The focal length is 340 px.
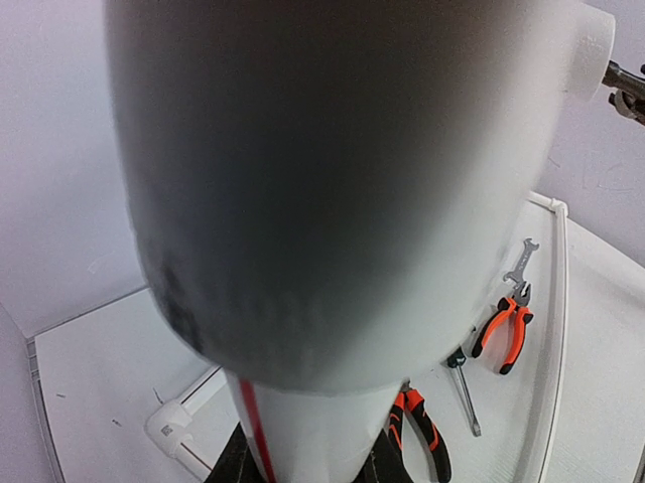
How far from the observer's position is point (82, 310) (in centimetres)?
42.7

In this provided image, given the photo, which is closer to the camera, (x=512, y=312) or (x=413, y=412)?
(x=413, y=412)

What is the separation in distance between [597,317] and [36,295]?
35.51 inches

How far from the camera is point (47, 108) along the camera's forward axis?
0.30 metres

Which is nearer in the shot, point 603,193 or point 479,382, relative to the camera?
point 479,382

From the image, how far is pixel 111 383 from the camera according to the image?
34.7 cm

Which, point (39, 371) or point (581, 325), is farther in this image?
point (581, 325)

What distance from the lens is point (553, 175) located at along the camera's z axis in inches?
27.81

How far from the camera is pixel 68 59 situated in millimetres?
284

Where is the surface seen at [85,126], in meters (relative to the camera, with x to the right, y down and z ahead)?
(-0.279, -0.135, 0.342)

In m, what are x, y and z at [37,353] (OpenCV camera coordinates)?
(-0.391, 0.167, 0.358)

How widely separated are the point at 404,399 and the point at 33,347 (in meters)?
0.50

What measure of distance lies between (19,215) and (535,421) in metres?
0.70

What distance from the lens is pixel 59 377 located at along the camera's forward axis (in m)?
0.34

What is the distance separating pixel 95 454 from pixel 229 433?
16.3cm

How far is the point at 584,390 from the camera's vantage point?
0.34 m

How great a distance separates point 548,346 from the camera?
1.321 feet
